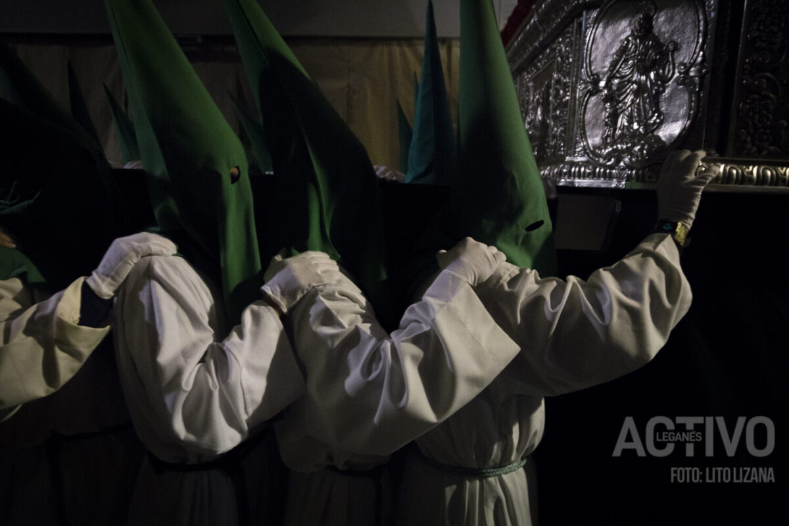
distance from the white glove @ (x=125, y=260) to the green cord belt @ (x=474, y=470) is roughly 36 in
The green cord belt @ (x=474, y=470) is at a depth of 47 in.
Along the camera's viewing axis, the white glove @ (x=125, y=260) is 43 in out.
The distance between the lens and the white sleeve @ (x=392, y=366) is 39 in.
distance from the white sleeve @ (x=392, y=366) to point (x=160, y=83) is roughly 31 in
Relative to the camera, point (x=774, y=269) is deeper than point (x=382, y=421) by 21 in.
